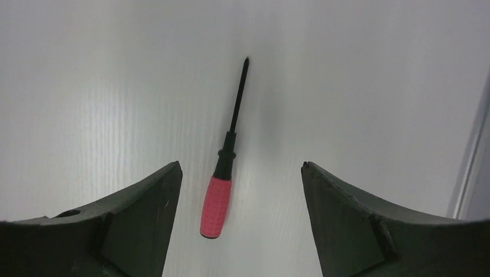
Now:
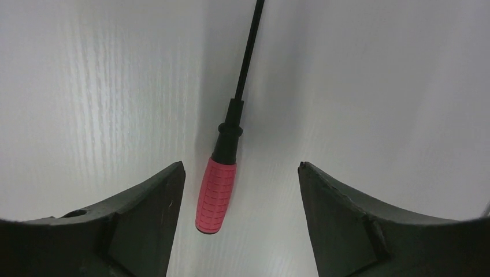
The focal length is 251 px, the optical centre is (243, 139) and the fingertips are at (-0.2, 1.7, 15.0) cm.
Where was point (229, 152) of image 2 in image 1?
[226, 170]
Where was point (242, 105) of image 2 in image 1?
[235, 136]
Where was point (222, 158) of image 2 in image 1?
[220, 175]
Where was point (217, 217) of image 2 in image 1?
[218, 223]
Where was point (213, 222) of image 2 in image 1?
[214, 227]
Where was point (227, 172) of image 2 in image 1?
[225, 186]
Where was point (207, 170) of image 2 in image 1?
[209, 186]
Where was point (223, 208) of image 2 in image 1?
[222, 215]
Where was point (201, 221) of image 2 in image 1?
[204, 227]
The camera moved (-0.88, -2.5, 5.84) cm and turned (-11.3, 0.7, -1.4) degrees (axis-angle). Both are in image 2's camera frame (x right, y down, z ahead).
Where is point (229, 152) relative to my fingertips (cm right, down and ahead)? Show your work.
In image 1: (226, 170)
Lens distortion: small
Without the rotation = (226, 170) rotated by (11.3, -0.7, 1.4) degrees = (223, 120)
Parallax in y = 120 − 152 = -32 px
Pixels from centre = 120 − 139 = -19 px
Depth = (focal length × move down − pixels from centre × move ahead) / parallax = (251 × (-2.5) − (-19) × 5.84) / (-32) = (-627.5 − (-110.96)) / (-32) = -516.54 / (-32) = 16.1 cm
Right of the camera = (x − centre x) × depth / focal length = (229 − 243) × 16.1 / 251 = -0.9 cm
Down from the camera = (y − centre y) × depth / focal length = (152 − 139) × 16.1 / 251 = 0.8 cm
Offset = (right, down, depth) − fingertips = (-0.9, 0.8, 16.1) − (-0.2, 1.7, 15.0) = (-0.7, -0.9, 1.1) cm
If I closed now, would that point be between the fingertips? maybe
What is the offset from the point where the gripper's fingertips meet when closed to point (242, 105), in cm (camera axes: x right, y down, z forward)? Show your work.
In image 1: (235, 136)
Lens distortion: small
Without the rotation = (235, 136) rotated by (11.3, -0.7, 1.4) degrees = (232, 85)
Parallax in y = 85 − 105 = -20 px
Pixels from centre = 85 − 139 = -54 px
Depth = (focal length × move down − pixels from centre × move ahead) / parallax = (251 × (-2.5) − (-54) × 5.84) / (-20) = (-627.5 − (-315.36)) / (-20) = -312.14 / (-20) = 15.6 cm
Right of the camera = (x − centre x) × depth / focal length = (242 − 243) × 15.6 / 251 = -0.1 cm
Down from the camera = (y − centre y) × depth / focal length = (105 − 139) × 15.6 / 251 = -2.1 cm
Offset = (right, down, depth) − fingertips = (-0.1, -2.1, 15.6) − (-0.2, 1.7, 15.0) = (0.1, -3.8, 0.6) cm
If I closed now, would that point be between the fingertips? no
